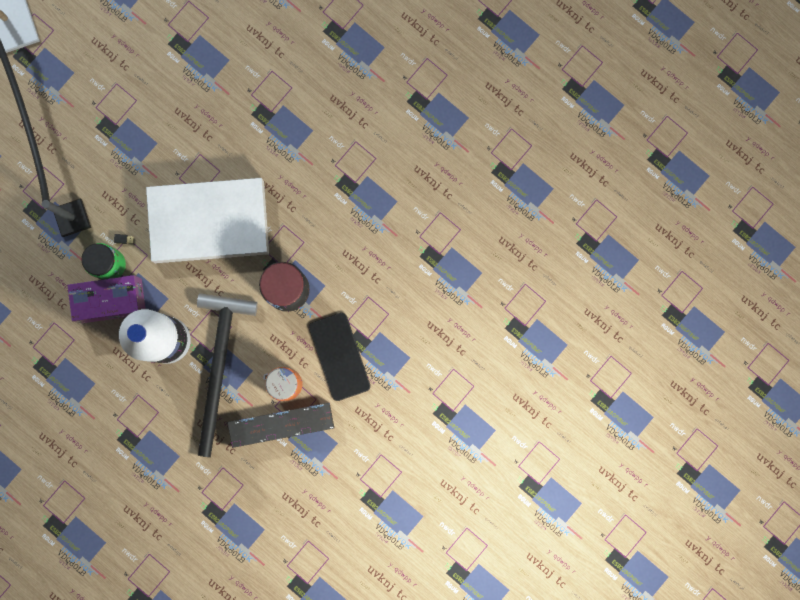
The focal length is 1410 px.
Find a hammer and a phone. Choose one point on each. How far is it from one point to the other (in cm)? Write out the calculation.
Hammer: at (218, 359), depth: about 262.1 cm
Phone: at (339, 356), depth: about 263.8 cm
Difference across the image: about 22.4 cm
Depth difference = 263.8 - 262.1 = 1.7 cm
Straight-line distance = sqrt(difference across the image^2 + depth difference^2) = sqrt(22.4^2 + 1.7^2) = 22.5 cm
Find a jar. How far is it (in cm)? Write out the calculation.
Position in the image: (283, 384)
Edge pixels: (265, 384), (301, 384)
Apparent span = 301 - 265 = 36 px
Actual span: about 6.4 cm
Depth = focal length * actual span / apparent span = 1410 * 6.4 / 36 = 250.7 cm
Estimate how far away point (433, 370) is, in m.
2.644
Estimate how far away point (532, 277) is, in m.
2.656
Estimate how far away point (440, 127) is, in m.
2.675
